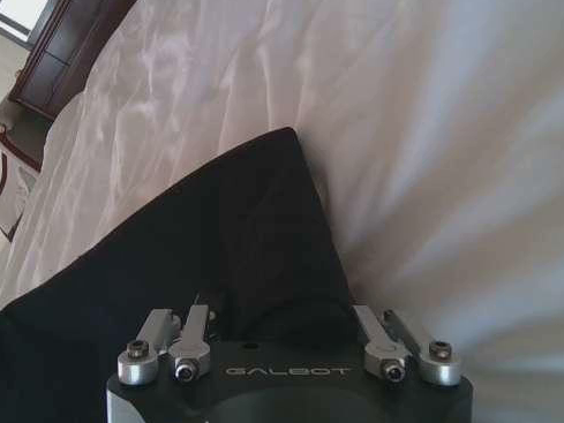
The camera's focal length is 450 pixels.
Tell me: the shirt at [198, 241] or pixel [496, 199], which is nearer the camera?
I'd say pixel [496, 199].
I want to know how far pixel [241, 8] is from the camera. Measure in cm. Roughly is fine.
48 centimeters or so.
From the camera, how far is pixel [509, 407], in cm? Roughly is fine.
Approximately 15 centimeters.
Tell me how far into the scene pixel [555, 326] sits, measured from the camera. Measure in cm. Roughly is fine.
About 15 centimeters from the camera.
